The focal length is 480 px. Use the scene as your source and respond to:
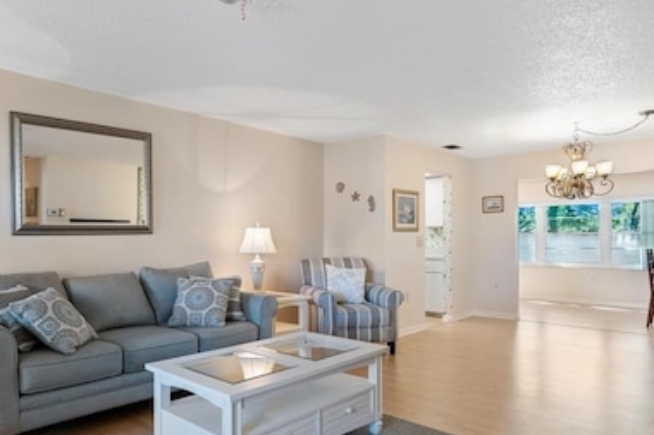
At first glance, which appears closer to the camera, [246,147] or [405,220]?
[246,147]

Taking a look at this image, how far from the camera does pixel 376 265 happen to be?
547 centimetres

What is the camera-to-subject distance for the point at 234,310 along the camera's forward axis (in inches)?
147

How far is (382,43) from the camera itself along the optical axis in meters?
3.01

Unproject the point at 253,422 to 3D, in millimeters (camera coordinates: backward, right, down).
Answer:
(-2144, -350, 958)

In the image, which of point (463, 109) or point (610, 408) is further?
point (463, 109)

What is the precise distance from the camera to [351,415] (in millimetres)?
2593

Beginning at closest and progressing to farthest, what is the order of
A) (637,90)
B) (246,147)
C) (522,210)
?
1. (637,90)
2. (246,147)
3. (522,210)

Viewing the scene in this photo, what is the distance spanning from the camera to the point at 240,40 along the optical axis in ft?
9.28

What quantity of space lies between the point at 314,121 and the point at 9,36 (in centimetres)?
280

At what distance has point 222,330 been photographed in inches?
132

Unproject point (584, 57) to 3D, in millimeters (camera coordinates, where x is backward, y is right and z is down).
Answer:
(-3345, 1611, -1013)

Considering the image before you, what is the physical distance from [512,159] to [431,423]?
5.02m

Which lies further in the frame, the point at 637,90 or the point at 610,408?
the point at 637,90

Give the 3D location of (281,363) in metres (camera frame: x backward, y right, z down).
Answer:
(-2.56, -0.26, 0.81)

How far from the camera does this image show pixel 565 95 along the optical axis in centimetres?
419

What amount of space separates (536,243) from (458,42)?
727 cm

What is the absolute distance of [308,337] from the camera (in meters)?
3.23

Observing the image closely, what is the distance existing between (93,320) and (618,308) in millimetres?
8053

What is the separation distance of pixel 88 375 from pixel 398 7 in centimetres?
261

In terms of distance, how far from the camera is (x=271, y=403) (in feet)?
7.89

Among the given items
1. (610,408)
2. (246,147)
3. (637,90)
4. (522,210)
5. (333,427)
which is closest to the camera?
(333,427)

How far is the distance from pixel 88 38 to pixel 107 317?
1833 millimetres
